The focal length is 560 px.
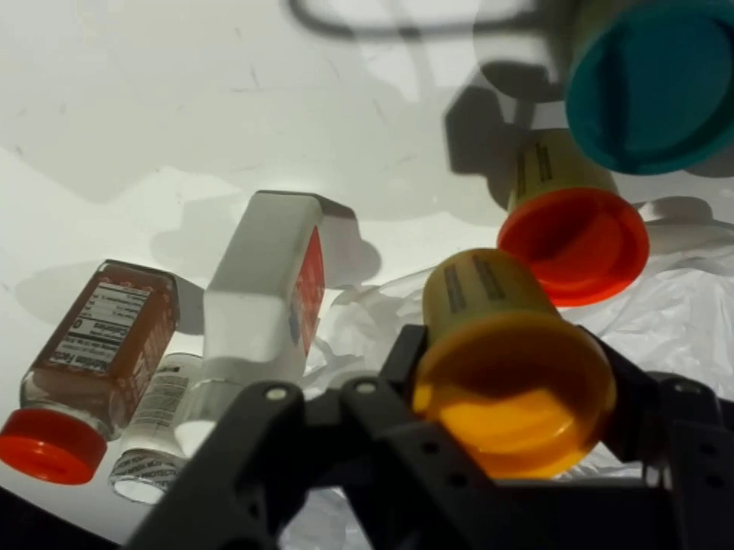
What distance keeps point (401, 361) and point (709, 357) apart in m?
0.185

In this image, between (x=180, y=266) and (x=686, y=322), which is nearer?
(x=686, y=322)

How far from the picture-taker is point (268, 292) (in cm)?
21.7

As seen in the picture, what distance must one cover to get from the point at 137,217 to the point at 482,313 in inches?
8.21

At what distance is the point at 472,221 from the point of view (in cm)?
26.0

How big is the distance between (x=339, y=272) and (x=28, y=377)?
0.151m

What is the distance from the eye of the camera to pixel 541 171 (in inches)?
7.85

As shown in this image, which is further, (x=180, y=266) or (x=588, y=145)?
(x=180, y=266)

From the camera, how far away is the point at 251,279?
0.222 metres

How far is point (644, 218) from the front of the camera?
24.5 centimetres

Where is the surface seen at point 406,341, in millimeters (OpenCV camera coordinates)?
(11, 18, 153)

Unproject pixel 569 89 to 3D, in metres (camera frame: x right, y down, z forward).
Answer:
(0.056, -0.052, 0.154)

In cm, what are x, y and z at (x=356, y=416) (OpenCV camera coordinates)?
(-0.2, 2.9, 11.3)

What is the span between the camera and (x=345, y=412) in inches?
4.63

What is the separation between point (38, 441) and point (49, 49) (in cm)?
16.1

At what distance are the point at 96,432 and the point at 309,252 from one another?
0.127 metres

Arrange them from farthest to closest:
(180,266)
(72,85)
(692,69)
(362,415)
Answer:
(180,266)
(72,85)
(692,69)
(362,415)

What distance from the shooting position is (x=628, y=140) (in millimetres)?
164

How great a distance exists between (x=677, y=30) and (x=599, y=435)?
10.6cm

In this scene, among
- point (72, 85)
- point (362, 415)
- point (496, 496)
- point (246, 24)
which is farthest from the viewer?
point (72, 85)

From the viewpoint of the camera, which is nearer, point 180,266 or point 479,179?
point 479,179

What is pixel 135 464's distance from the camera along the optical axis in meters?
0.318

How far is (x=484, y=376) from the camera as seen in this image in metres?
0.143
